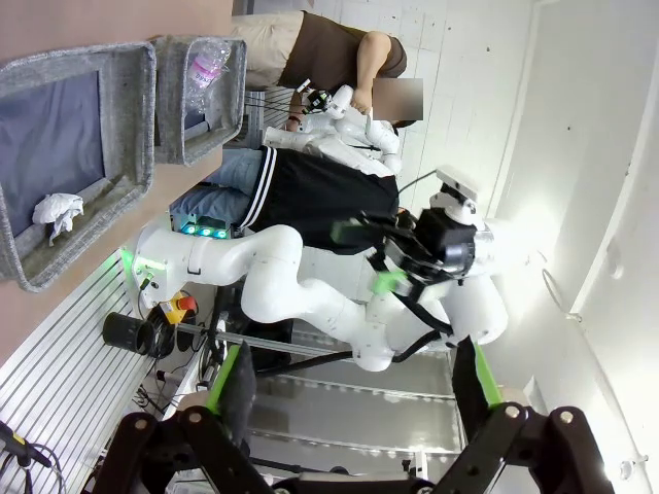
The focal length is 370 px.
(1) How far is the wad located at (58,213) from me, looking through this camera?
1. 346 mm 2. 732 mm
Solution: 1
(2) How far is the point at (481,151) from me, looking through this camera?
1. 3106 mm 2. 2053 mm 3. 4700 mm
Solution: 1
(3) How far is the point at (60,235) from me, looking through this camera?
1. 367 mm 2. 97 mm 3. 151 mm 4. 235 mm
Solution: 1
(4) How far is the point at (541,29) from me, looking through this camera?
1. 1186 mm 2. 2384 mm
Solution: 2
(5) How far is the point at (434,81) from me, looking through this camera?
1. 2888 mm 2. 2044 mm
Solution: 1
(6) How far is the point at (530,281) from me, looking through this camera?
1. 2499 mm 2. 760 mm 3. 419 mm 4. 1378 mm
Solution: 1
